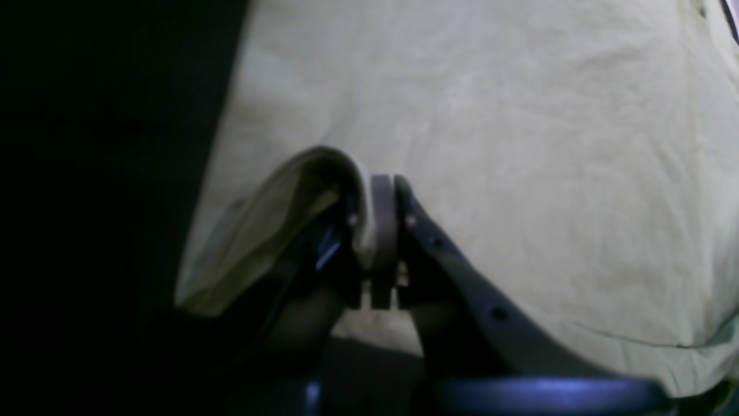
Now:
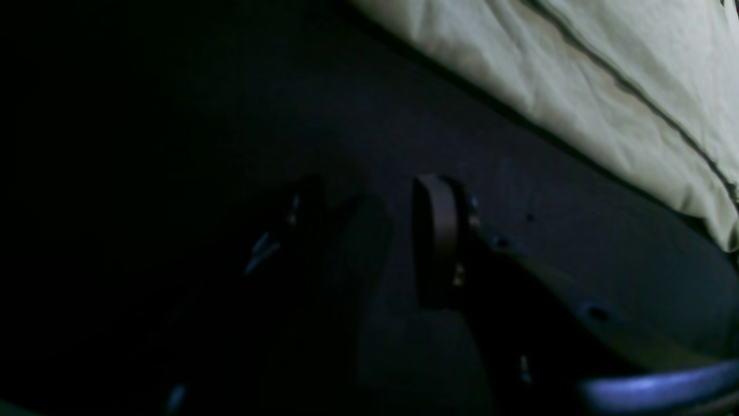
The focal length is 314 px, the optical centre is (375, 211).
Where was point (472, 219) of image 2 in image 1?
on the gripper
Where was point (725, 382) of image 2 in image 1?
on the gripper
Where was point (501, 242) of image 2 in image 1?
on the gripper
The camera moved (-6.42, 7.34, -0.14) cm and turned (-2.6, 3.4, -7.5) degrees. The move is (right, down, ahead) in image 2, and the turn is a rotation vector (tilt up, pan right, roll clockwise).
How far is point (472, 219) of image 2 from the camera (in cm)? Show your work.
Match in image 1: it moves with the camera, so can't triangulate
Estimated depth ~ 8.6 cm
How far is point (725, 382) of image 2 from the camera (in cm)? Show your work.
Match in image 1: it moves with the camera, so can't triangulate
Estimated depth ~ 4.4 cm
